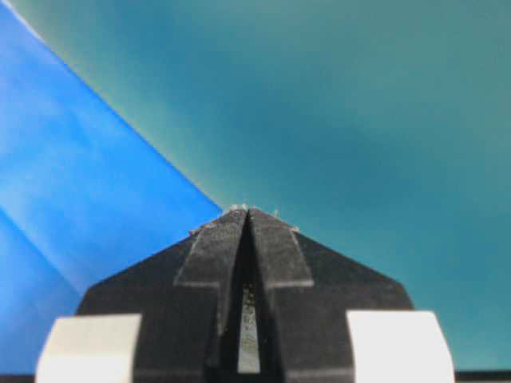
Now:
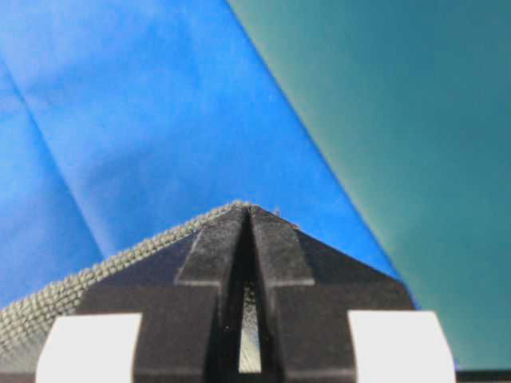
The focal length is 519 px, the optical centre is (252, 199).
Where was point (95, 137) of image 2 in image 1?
out of view
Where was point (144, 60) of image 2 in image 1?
[15, 126]
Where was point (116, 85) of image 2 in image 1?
out of view
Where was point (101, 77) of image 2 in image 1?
out of view
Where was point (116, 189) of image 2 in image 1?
[12, 204]
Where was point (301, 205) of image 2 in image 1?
[135, 180]
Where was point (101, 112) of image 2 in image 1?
out of view
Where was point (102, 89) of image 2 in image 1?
out of view
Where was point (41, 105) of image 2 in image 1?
out of view
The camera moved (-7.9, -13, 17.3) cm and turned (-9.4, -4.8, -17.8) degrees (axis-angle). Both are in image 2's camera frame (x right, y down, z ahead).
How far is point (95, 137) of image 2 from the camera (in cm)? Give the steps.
Match in image 1: out of view, so can't triangulate
Depth ≈ 32.7 cm
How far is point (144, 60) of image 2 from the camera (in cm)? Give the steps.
Match in image 1: (15, 126)
Lens distortion: small
With the camera's turn undone = (15, 126) rotated by (9.4, 4.8, 17.8) degrees = (102, -23)
Disparity in y = -23 - 60 = -83 px
Pixels from centre = -23 - 199 = -222 px
Depth = (focal length · move down - pixels from centre · move ahead) / disparity = (519 · (-13) - (-222) · 17.3) / (-83) = (-6747 - (-3840.6)) / (-83) = -2906.4 / (-83) = 35.0 cm
